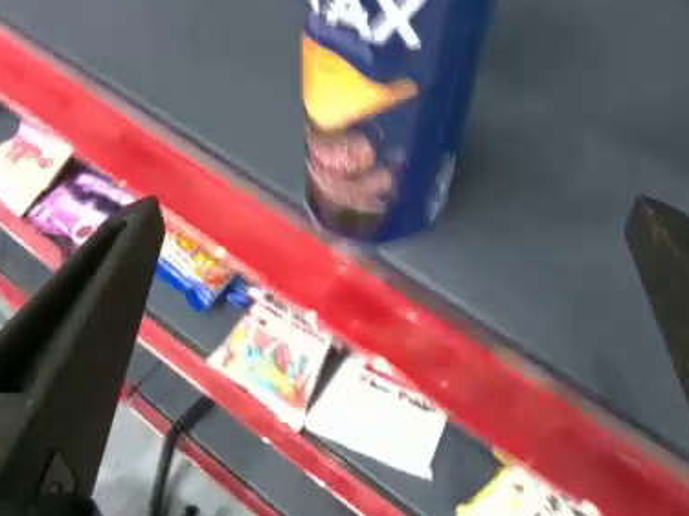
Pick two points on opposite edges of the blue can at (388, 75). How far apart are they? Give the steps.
Physical size ≈ 5.3 cm
Edges: (301, 74), (474, 76)
Apparent size = √((474 - 301)² + (76 - 74)²) = 173 px
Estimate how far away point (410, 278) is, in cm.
26.4
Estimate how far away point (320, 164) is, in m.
0.221
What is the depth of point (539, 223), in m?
0.284
